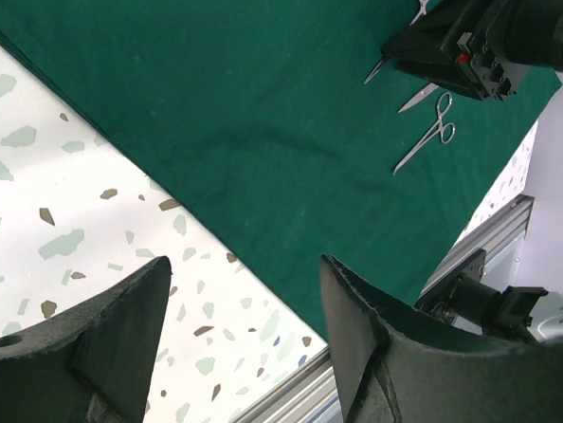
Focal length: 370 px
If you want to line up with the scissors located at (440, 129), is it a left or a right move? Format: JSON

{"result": "right"}

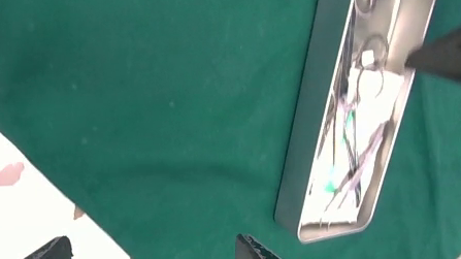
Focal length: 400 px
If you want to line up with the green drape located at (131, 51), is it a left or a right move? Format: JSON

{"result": "left"}

